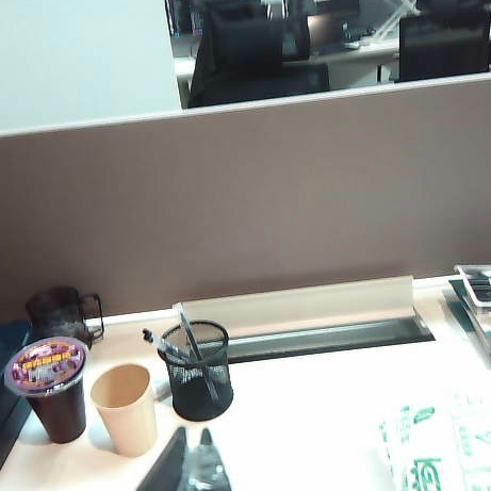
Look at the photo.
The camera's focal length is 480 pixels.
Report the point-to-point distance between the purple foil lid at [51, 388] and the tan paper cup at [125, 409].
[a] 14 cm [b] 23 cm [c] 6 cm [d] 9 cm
d
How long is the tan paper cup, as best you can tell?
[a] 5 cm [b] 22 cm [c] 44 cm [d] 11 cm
d
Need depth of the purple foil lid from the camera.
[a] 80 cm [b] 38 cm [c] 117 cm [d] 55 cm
d
